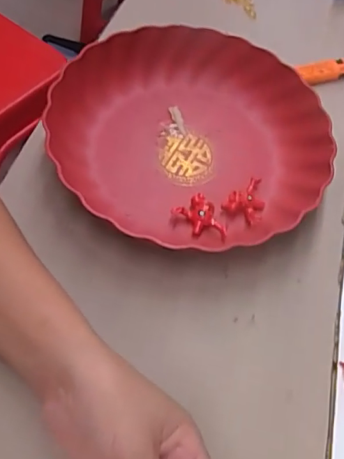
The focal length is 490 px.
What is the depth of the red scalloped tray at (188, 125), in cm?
45.0
